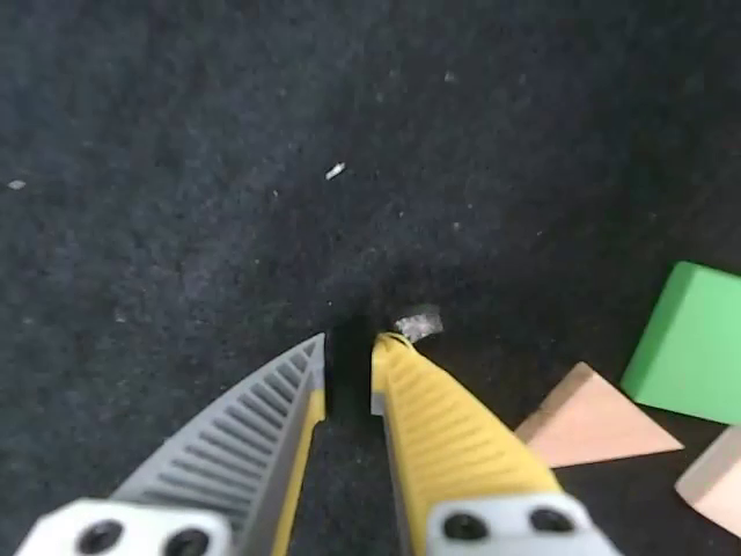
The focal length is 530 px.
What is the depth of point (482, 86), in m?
0.113
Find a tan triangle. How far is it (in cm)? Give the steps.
Pixel: (591, 418)
Edge pixels: (577, 464), (630, 401)
Span in the image = √((630 - 577)² + (464 - 401)²) = 82 px
True span ≈ 2.1 cm
Distance = focal length · true span / span in the image = 530 · 2.1 / 82 = 13.6 cm
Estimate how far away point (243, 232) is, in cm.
12.0
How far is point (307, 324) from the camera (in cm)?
12.7
